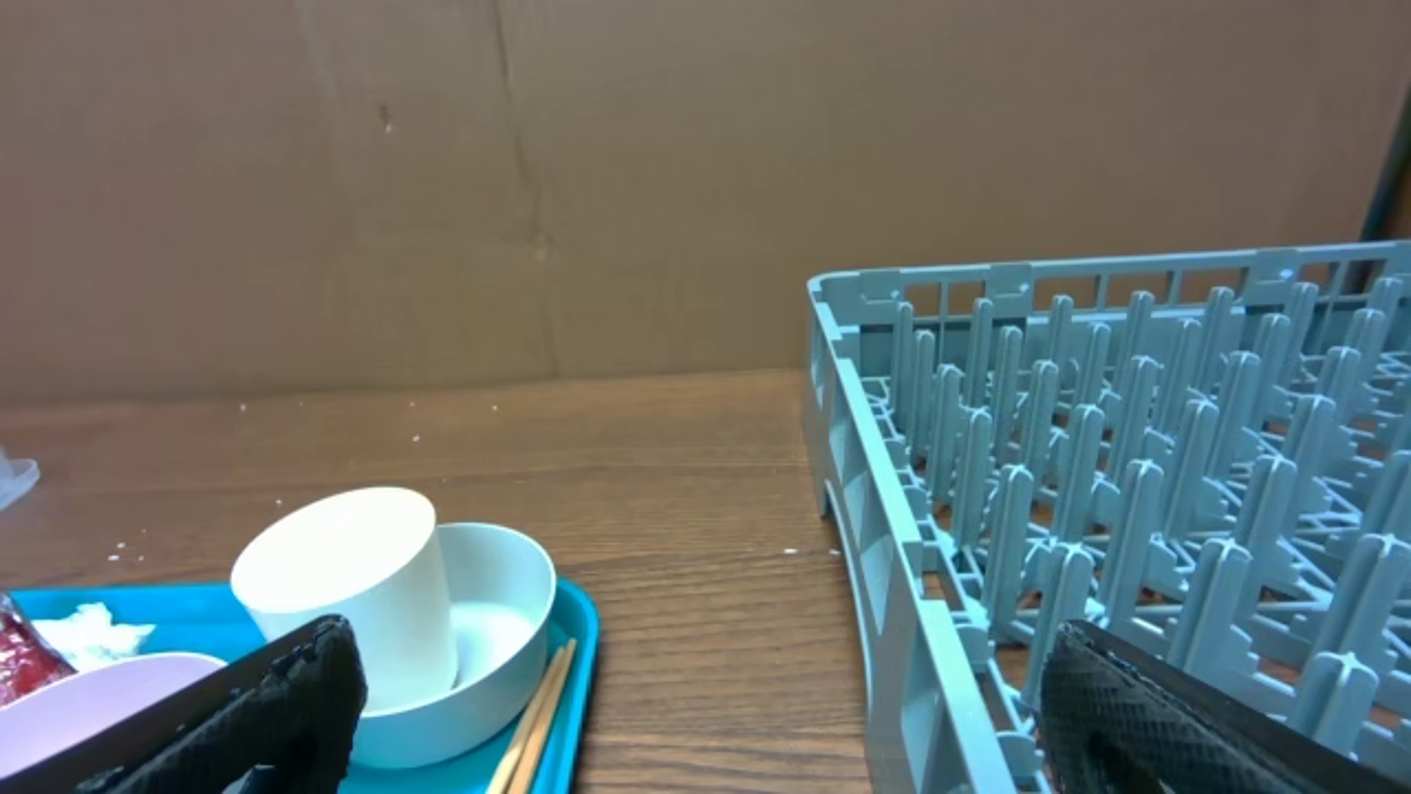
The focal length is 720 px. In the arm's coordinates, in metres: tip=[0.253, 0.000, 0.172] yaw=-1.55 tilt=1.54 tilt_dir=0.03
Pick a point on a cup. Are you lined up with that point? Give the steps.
Cup: pixel (345, 559)
Where the gripper would land if lowered straight down: below the picture
Error right in the picture ≈ -0.145 m
Error up in the picture ≈ 0.148 m
Picture right, in the arm's axes = (cos(yaw), sin(yaw)) = (cos(-1.55), sin(-1.55)) = (0.021, -1.000)
Picture up, in the arm's axes = (-sin(yaw), cos(yaw)) = (1.000, 0.021)
Move = error right × picture right + error up × picture up = -0.145 × (0.021, -1.000) + 0.148 × (1.000, 0.021) = (0.145, 0.148) m
Goal = tip + move = (0.253, 0.000) + (0.145, 0.148) = (0.398, 0.148) m
Length of the move = √(0.145² + 0.148²) = 0.207 m
Lined up (within 0.02 m)? 0.207 ≥ 0.02, so no
